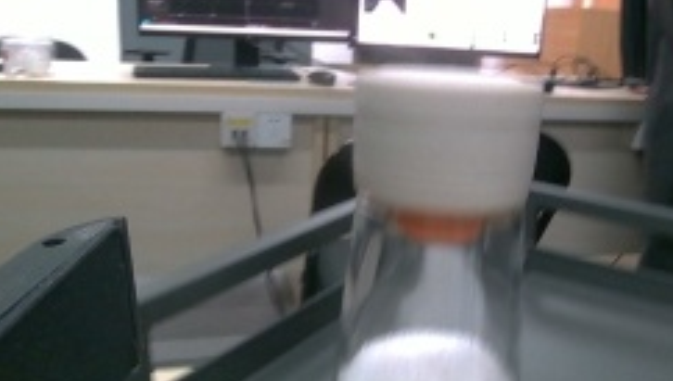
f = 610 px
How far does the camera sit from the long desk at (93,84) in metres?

1.46

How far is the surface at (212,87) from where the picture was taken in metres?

1.53

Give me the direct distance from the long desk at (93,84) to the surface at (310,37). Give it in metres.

0.65

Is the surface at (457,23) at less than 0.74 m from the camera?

nope

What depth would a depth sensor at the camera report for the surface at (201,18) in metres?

1.77

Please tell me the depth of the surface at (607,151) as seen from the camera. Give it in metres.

1.70

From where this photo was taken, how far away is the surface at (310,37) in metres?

1.83

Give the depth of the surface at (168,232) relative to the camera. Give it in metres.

1.60

